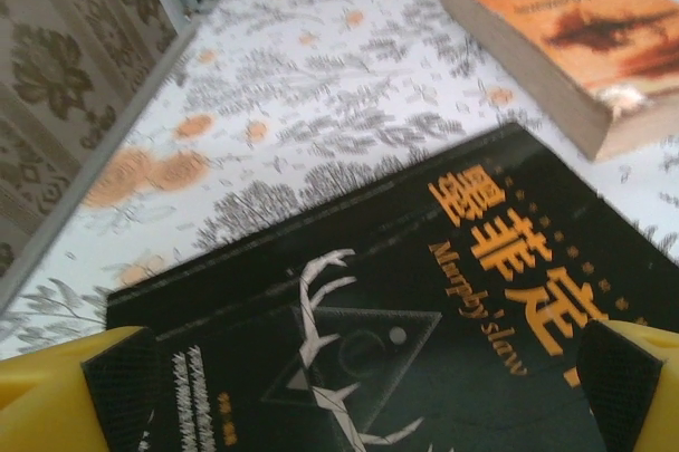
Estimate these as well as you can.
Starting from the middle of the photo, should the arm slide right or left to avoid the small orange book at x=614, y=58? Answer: left
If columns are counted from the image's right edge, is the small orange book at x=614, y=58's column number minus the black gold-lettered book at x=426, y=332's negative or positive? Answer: negative
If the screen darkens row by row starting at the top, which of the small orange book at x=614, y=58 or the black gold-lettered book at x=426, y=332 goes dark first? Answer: the small orange book
